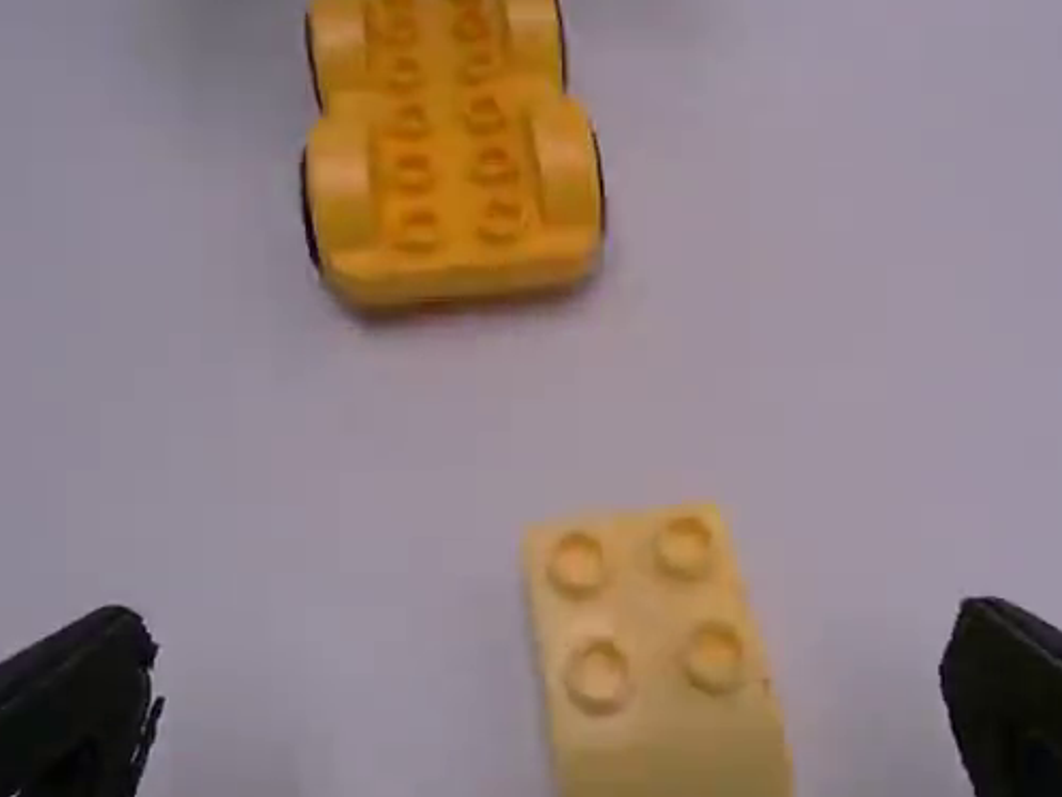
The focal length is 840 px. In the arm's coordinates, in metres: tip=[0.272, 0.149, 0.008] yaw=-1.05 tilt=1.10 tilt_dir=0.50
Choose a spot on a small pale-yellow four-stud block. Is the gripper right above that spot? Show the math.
Small pale-yellow four-stud block: at (674, 761)
Spot straight below the gripper: (548, 701)
Error right in the picture ≈ 0.015 m
Error up in the picture ≈ -0.008 m
Picture right, in the arm's axes = (cos(yaw), sin(yaw)) = (cos(-1.05), sin(-1.05)) = (0.498, -0.867)
Picture up, in the arm's axes = (-sin(yaw), cos(yaw)) = (0.867, 0.498)
Move = error right · picture right + error up · picture up = 0.015 · (0.498, -0.867) + (-0.008) · (0.867, 0.498) = (0.001, -0.017) m
Target = tip + move = (0.272, 0.149) + (0.001, -0.017) = (0.273, 0.132) m
Distance to move = √(0.001² + (-0.017)²) = 0.017 m
Lined up (within 0.02 m)? 0.017 < 0.02, so yes
